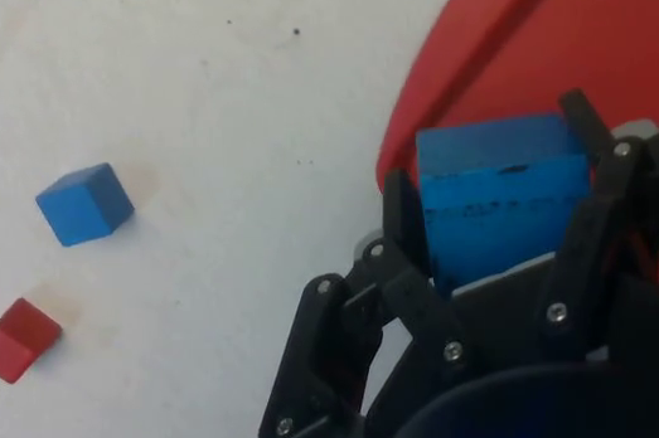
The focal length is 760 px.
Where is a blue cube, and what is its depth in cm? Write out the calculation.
Pixel: (83, 203)
Opposite edges: (49, 225), (122, 186)
Size in pixels = sqrt((122 - 49)^2 + (225 - 186)^2) = 83 px
True size ≈ 3.9 cm
Depth = focal length * true size / size in pixels = 760 * 3.9 / 83 = 35.7 cm
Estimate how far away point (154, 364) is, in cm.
44.9
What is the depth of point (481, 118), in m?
0.364
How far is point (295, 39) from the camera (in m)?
0.356
